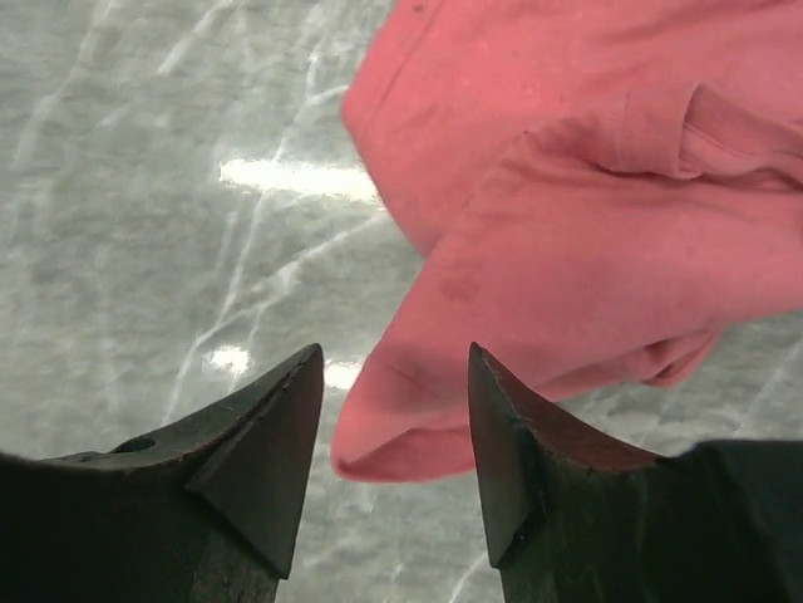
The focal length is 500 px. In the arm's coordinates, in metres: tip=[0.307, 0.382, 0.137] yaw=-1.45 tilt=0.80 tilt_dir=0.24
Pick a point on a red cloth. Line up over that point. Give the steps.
Red cloth: at (586, 162)
Going straight down, the gripper lands at: (413, 336)
Offset right in the picture ~ 0.069 m
Offset up in the picture ~ 0.070 m
Picture right, in the arm's axes = (cos(yaw), sin(yaw)) = (cos(-1.45), sin(-1.45)) = (0.121, -0.993)
Picture up, in the arm's axes = (-sin(yaw), cos(yaw)) = (0.993, 0.121)
Move = offset right * picture right + offset up * picture up = 0.069 * (0.121, -0.993) + 0.070 * (0.993, 0.121) = (0.078, -0.060) m
New position = tip + move = (0.307, 0.382) + (0.078, -0.060) = (0.385, 0.322) m
Distance to move = sqrt(0.078**2 + (-0.060)**2) = 0.098 m
Lined up before moving (within 0.02 m)? 0.098 >= 0.02, so no
